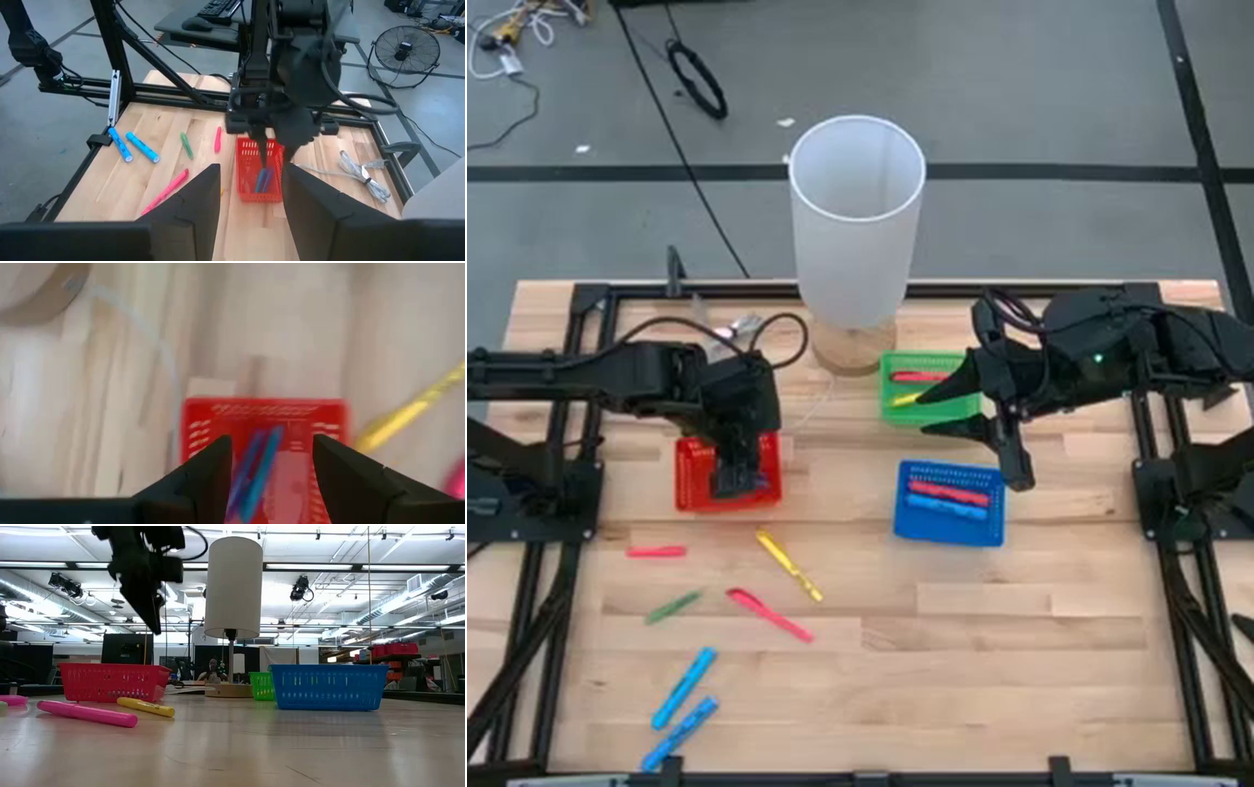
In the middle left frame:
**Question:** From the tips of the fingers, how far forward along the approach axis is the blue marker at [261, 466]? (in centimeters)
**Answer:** 9.5 cm

